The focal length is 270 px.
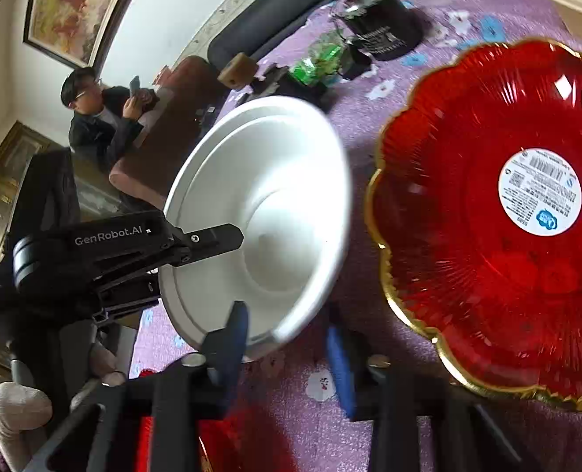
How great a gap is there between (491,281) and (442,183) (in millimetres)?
52

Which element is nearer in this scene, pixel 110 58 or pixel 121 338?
pixel 110 58

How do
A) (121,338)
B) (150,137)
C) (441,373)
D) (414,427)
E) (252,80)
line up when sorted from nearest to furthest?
(414,427) → (441,373) → (252,80) → (150,137) → (121,338)

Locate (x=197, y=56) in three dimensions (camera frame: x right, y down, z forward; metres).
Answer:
(-0.610, -1.196, 1.433)

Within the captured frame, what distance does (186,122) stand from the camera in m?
1.310

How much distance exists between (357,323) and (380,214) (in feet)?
0.181

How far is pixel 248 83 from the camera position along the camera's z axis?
8.21 inches

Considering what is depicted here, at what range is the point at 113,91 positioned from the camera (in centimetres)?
103.5

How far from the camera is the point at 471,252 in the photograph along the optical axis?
0.098 metres

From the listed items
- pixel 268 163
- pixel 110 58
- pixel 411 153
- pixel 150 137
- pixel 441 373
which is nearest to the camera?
pixel 441 373

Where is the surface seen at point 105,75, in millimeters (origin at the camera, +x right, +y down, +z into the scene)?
(-1526, -1341, 1550)

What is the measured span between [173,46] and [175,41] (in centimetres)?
4.4

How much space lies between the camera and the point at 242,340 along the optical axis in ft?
0.308

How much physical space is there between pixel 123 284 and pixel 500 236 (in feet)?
0.742

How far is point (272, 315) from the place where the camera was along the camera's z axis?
147mm

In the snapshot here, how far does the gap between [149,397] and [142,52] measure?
7.129 ft

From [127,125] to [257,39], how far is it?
76.7 centimetres

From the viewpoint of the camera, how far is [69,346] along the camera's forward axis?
0.095m

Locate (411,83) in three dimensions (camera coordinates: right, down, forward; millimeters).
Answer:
(89, -112, 161)

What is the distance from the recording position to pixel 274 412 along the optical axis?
13.5 cm

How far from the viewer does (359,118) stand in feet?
0.617

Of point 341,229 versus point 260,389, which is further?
point 260,389

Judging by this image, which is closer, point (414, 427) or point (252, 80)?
point (414, 427)
